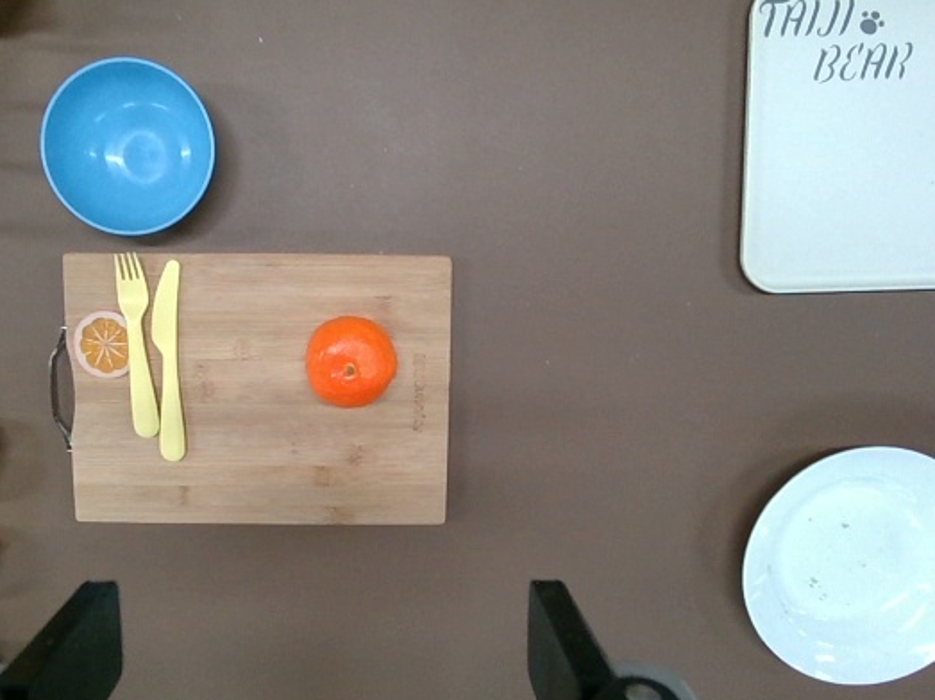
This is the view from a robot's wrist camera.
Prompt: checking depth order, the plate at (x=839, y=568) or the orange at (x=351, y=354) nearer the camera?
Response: It looks like the orange is nearer.

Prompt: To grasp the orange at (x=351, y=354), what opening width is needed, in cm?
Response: It measures about 7.1 centimetres.

